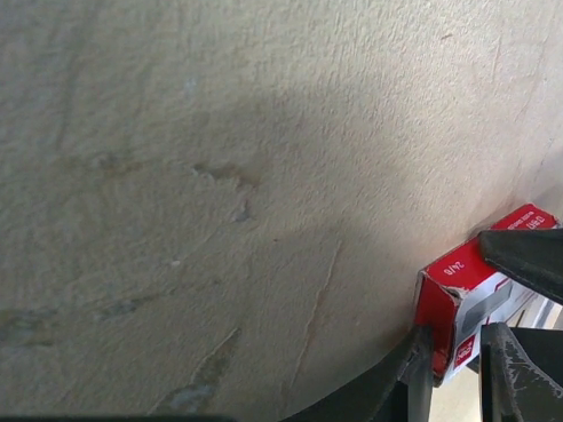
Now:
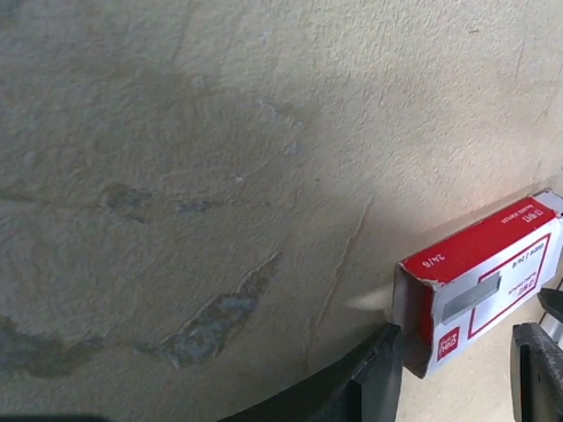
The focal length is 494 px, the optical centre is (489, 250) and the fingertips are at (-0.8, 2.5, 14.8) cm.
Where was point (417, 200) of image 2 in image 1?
[392, 232]
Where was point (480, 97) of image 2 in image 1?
[455, 108]
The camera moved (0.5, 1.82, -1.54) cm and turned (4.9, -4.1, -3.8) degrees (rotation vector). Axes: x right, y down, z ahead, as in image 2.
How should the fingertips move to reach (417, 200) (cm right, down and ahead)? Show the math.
Same point in image 1: (392, 232)
Lens distortion: small
Corrected for the turn = (392, 232) rotated by (-4.9, 4.1, 3.8) degrees = (428, 269)
Disparity in y = 269 - 200 = 69 px
Pixels from centre = 269 - 250 = 19 px
Depth = (focal length · move down - pixels from centre · move ahead) / disparity = (494 · 1.82 - 19 · (-1.54)) / 69 = (899.08 - (-29.26)) / 69 = 928.34 / 69 = 13.5 cm
Right of the camera = (x - centre x) · depth / focal length = (417 - 489) · 13.5 / 494 = -2.0 cm
Down from the camera = (y - centre y) · depth / focal length = (200 - 250) · 13.5 / 494 = -1.4 cm
Offset = (right, down, depth) - fingertips = (-2.0, -1.4, 13.5) - (-0.8, 2.5, 14.8) = (-1.2, -3.9, -1.3) cm
Would the fingertips close on that exact spot? no
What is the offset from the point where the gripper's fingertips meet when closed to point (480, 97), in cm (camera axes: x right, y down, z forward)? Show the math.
Same point in image 1: (455, 108)
Lens distortion: small
Corrected for the turn = (455, 108) rotated by (-4.9, 4.1, 3.8) degrees = (499, 152)
Disparity in y = 152 - 97 = 55 px
Pixels from centre = 152 - 250 = -98 px
Depth = (focal length · move down - pixels from centre · move ahead) / disparity = (494 · 1.82 - (-98) · (-1.54)) / 55 = (899.08 - 150.92) / 55 = 748.16 / 55 = 13.6 cm
Right of the camera = (x - centre x) · depth / focal length = (480 - 489) · 13.6 / 494 = -0.2 cm
Down from the camera = (y - centre y) · depth / focal length = (97 - 250) · 13.6 / 494 = -4.2 cm
Offset = (right, down, depth) - fingertips = (-0.2, -4.2, 13.6) - (-0.8, 2.5, 14.8) = (0.6, -6.7, -1.2) cm
Would the fingertips close on that exact spot? no
